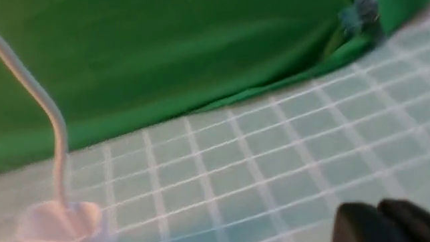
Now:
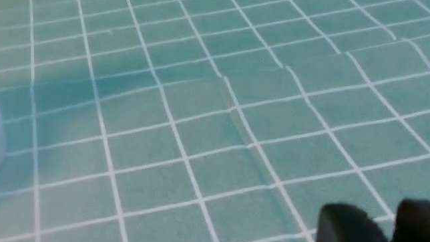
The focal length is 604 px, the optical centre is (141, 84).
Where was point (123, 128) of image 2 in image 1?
out of view
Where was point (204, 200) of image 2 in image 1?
out of view
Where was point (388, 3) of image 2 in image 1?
out of view
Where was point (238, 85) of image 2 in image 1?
hidden
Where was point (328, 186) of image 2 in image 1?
out of view
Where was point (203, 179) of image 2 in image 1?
out of view
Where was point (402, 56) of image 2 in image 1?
out of view
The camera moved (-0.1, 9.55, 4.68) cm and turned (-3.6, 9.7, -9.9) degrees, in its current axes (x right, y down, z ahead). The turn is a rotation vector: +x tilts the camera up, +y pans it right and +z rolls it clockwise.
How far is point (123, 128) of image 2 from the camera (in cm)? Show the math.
Match in image 1: out of view, so can't triangulate
Depth ≈ 42.0 cm
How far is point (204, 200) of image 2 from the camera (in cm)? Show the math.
Match in image 1: out of view, so can't triangulate
Depth ≈ 35.2 cm
